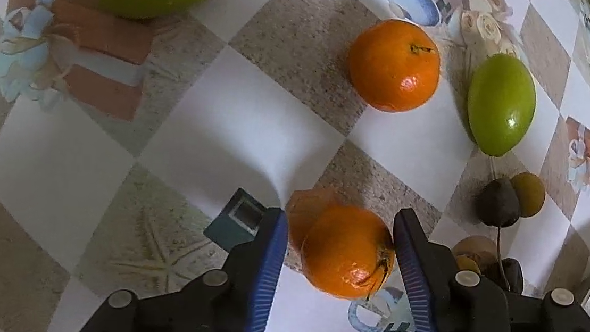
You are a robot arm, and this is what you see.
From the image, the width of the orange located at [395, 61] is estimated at 4 centimeters.
